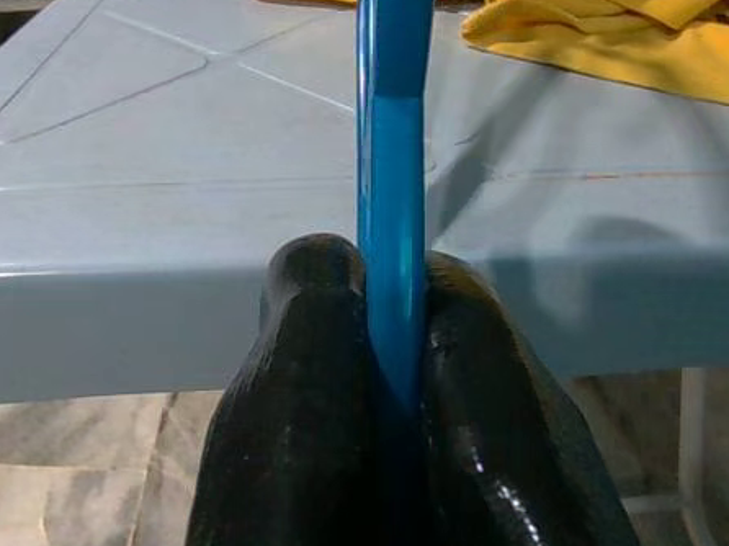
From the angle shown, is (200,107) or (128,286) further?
(200,107)

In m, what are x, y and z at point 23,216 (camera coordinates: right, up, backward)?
(-0.090, 0.015, -0.169)

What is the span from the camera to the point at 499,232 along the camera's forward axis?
6.49 inches

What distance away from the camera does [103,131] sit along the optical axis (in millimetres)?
215

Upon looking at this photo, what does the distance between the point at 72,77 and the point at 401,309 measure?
23.2 cm

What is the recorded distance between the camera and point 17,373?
0.515ft

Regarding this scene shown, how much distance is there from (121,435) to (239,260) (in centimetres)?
96.5

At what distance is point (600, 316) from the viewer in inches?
6.33

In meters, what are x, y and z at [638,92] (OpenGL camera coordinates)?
(0.094, 0.062, -0.228)

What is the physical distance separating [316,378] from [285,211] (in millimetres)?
113

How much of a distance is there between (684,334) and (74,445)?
101.5 cm

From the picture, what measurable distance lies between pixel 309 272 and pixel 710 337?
12.7cm

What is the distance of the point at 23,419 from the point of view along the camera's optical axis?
3.409 feet

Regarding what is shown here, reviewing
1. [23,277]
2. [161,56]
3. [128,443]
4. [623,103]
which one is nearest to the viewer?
[23,277]

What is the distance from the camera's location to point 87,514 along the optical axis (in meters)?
0.919

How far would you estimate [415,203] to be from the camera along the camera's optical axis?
76mm

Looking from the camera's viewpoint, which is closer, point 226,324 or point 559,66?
point 226,324

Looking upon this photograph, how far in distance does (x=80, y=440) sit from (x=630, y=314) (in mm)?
1012

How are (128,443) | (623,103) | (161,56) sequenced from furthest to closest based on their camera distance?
(128,443) > (161,56) > (623,103)

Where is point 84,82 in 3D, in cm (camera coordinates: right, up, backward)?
(-11.0, 7.5, -25.1)

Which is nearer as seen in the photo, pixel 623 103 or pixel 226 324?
pixel 226 324

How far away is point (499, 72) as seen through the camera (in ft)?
0.797

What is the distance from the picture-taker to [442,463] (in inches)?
2.48
